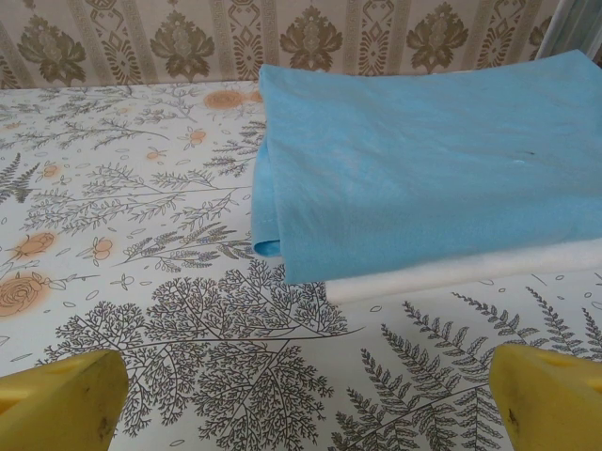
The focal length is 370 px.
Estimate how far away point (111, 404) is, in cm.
8.7
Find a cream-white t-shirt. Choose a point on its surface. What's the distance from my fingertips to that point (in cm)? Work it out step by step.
Where the fingertips would meet: pixel (308, 364), depth ≈ 9.3 cm
Cream-white t-shirt: pixel (489, 268), depth ≈ 19.9 cm
Forward = object depth - fingertip depth = 19.9 - 9.3 = 10.6 cm
Right of the fingertips ≈ 10.0 cm
Down from the fingertips ≈ -1.2 cm
Straight-line distance = √(forward² + right² + down²) = √(10.6² + 10.0² + (-1.2)²) = 14.6 cm
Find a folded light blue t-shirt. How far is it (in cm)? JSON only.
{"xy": [423, 160], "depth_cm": 22.7}
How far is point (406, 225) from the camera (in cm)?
18.7
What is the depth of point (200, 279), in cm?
21.3
